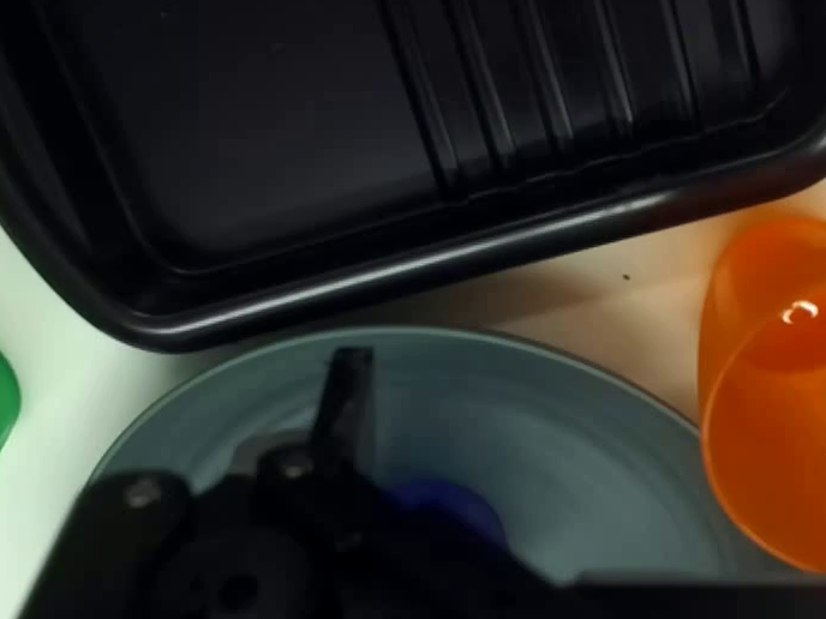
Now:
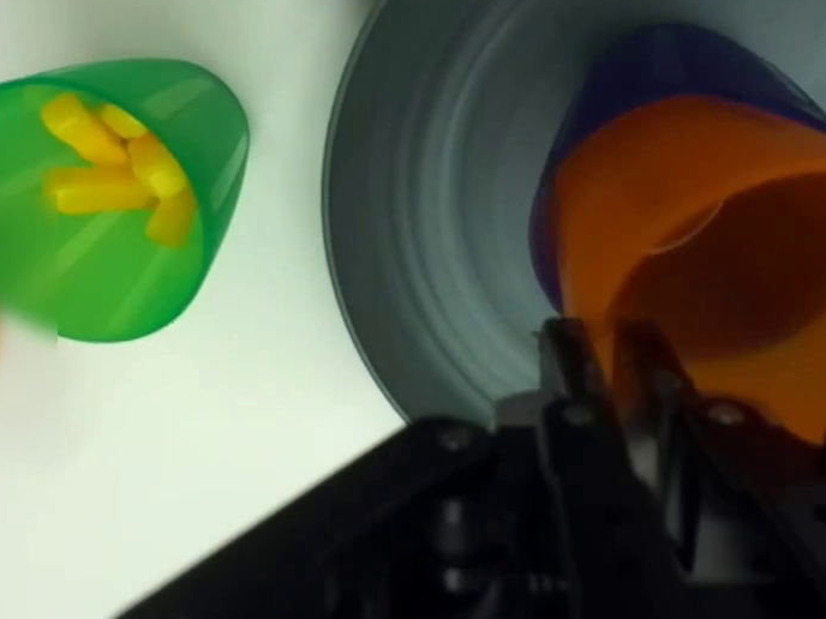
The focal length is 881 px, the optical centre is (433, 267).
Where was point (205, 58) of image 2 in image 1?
[1, 340]
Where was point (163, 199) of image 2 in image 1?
out of view
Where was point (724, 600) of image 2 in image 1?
on the gripper
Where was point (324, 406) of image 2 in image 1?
out of view
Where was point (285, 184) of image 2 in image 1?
[39, 465]
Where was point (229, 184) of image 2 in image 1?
out of view
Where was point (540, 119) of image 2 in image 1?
hidden
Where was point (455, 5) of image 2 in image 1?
[230, 409]
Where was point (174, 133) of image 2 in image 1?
out of view
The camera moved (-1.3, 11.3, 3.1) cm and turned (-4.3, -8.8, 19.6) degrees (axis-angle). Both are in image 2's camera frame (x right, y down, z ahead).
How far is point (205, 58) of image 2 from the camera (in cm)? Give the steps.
In image 1: (1, 340)
Lens distortion: small
Corrected for the turn = (1, 340) rotated by (4.3, 8.8, -19.6) degrees = (193, 382)
Shift in y = 382 - 58 = 324 px
Pixels from centre = 382 - 267 = 115 px
Depth = (focal length × move down - pixels from centre × move ahead) / shift = (881 × 11.3 - 115 × 3.1) / 324 = (9955.3 - 356.5) / 324 = 9598.8 / 324 = 29.6 cm
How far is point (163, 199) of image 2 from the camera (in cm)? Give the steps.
In image 1: out of view, so can't triangulate
Estimated depth ≈ 27.9 cm
